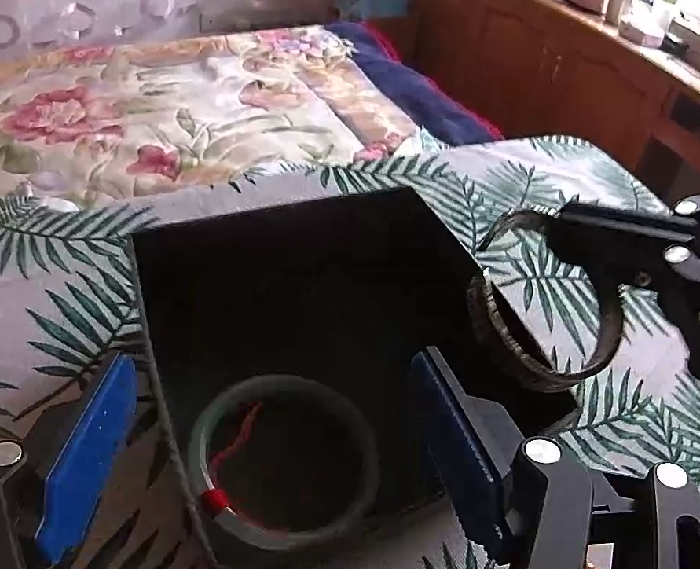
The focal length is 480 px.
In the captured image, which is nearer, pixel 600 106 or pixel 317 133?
pixel 317 133

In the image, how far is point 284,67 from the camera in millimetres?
1113

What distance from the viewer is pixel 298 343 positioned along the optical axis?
0.221 meters

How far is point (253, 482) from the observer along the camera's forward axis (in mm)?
172

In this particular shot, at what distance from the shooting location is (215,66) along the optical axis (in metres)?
1.071

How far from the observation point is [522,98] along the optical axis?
1458 millimetres

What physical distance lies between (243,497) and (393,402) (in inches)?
2.96

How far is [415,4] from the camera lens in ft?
5.519

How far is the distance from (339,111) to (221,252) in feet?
2.832

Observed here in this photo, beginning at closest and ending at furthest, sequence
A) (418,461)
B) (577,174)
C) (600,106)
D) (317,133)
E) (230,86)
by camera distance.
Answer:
1. (418,461)
2. (577,174)
3. (317,133)
4. (230,86)
5. (600,106)

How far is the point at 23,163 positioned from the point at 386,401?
0.803m

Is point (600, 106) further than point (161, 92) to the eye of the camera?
Yes

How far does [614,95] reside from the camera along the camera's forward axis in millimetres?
1165

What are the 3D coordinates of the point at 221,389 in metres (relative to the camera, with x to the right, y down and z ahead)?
(-0.052, 0.045, 0.194)

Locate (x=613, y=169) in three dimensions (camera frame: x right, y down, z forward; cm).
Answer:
(25.4, -9.9, 40.1)

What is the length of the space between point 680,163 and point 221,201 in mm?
1456

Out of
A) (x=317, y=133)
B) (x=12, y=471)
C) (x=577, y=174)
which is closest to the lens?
(x=12, y=471)

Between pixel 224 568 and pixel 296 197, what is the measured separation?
0.228 metres

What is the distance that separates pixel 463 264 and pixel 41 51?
2001 millimetres

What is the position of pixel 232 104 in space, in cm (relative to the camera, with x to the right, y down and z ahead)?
(-24.3, -38.0, 94.8)

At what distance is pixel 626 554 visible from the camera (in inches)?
2.60

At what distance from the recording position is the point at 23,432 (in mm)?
160

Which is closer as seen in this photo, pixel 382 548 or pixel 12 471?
pixel 12 471
